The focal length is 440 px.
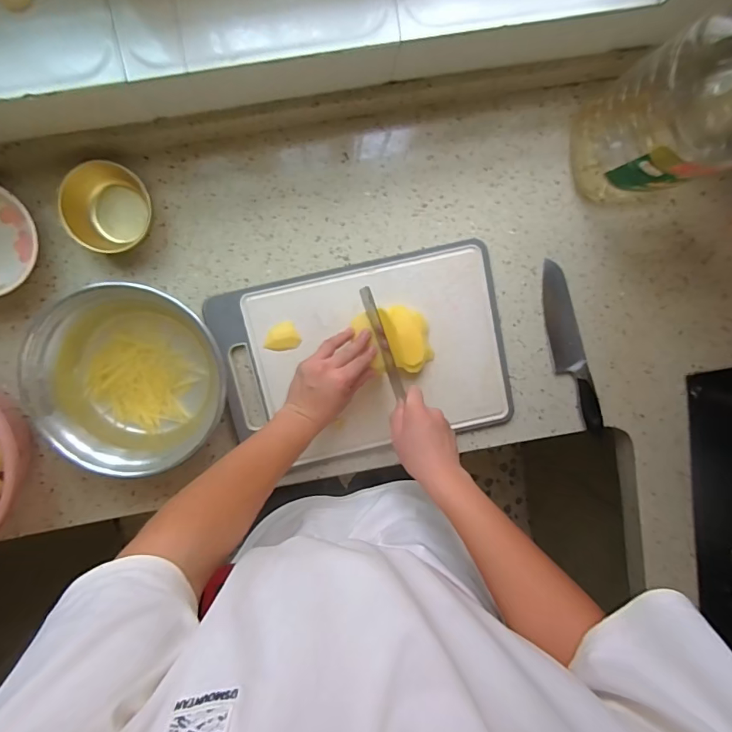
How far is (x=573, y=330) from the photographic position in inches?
27.02

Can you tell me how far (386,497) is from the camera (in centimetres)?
62.4

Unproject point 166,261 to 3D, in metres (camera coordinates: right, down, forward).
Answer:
(-0.290, -0.152, 0.639)

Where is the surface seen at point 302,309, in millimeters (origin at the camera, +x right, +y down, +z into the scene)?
(-94, -84, 647)

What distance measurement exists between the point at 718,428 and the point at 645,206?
463mm

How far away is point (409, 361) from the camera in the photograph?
25.38 inches

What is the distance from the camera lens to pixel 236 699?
9.50 inches

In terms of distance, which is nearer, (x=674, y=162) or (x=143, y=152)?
(x=674, y=162)

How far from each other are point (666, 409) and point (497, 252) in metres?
0.384

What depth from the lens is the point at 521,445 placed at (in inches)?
58.52

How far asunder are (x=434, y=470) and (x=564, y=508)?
1.073 meters

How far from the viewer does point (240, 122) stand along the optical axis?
0.579 meters

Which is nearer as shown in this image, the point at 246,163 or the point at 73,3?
the point at 73,3

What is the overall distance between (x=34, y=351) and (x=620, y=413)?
863 millimetres

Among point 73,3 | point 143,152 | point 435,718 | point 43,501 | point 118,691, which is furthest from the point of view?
point 43,501

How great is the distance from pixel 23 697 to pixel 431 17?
2.193 feet

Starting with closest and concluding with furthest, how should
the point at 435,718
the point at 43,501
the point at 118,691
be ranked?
the point at 435,718 < the point at 118,691 < the point at 43,501

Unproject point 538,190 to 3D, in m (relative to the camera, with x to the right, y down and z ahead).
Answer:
(0.257, -0.261, 0.652)

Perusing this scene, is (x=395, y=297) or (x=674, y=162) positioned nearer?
(x=674, y=162)

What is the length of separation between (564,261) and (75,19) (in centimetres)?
67.3

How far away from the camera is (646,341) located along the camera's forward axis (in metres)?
0.693

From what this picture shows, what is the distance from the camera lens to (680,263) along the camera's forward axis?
682 mm

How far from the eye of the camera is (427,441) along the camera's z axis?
0.543 metres
